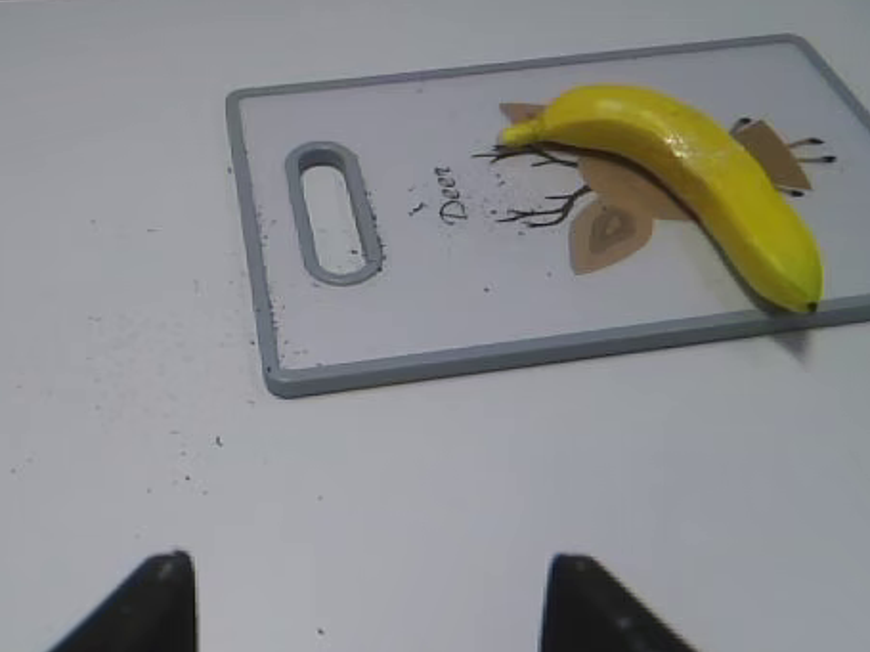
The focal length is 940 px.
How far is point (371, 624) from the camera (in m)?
0.358
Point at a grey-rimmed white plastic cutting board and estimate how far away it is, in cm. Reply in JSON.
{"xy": [475, 293], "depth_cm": 45.6}
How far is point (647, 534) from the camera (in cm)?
38.3
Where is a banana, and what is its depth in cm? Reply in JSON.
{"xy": [641, 125], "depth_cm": 49.1}
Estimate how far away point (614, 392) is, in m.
0.428
